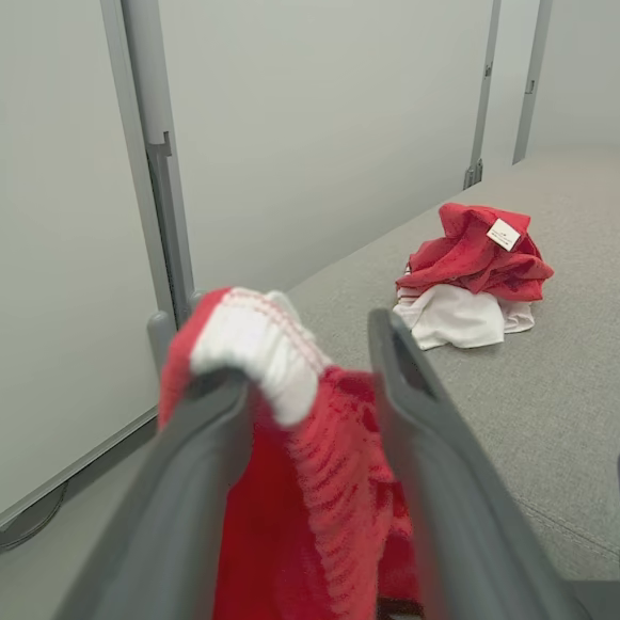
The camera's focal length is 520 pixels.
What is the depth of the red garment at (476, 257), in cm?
49.6
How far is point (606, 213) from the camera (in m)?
0.77
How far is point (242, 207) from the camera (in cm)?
86.8
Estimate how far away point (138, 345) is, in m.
0.78
